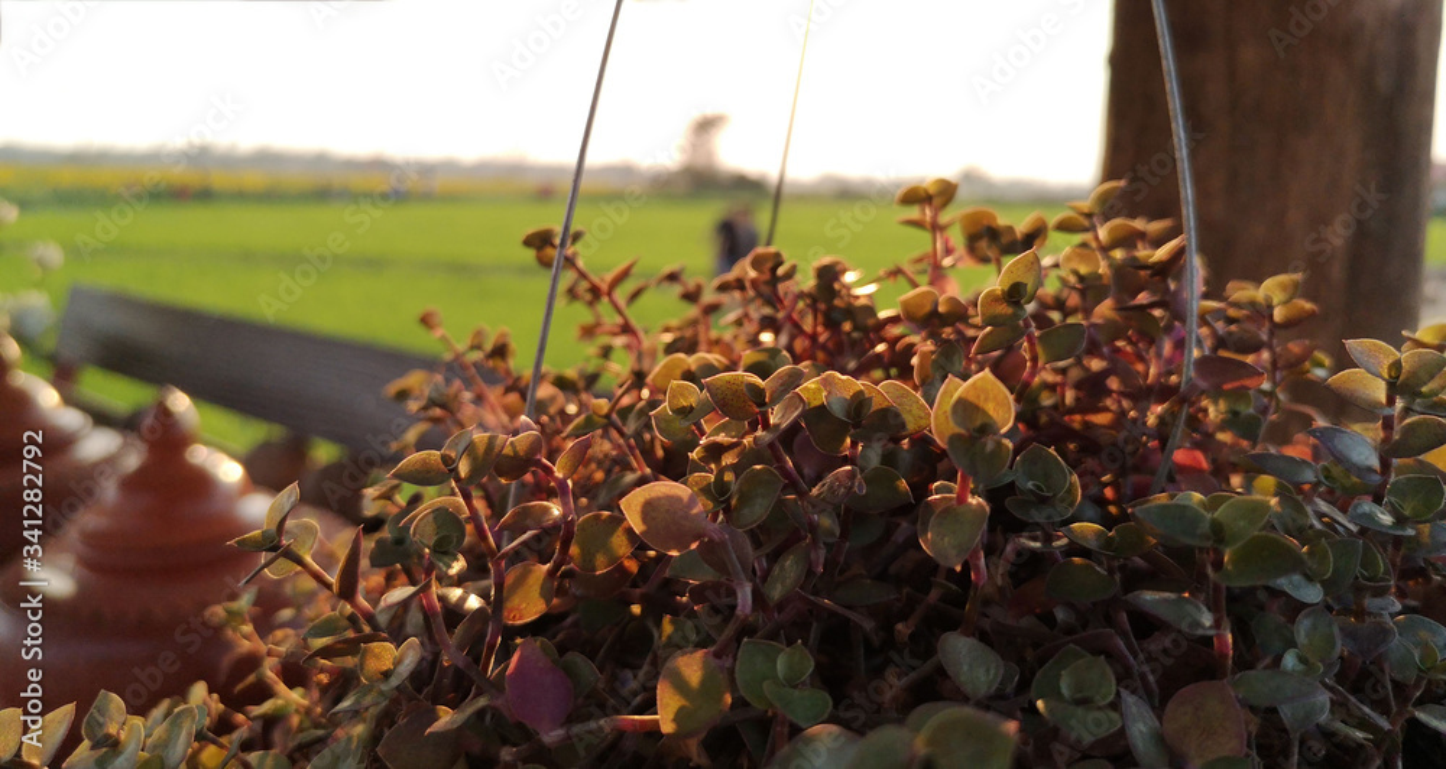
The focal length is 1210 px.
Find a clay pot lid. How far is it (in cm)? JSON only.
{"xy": [168, 502], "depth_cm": 87.1}
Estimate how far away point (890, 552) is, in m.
0.609
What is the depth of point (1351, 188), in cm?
111.9
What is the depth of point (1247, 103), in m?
1.132
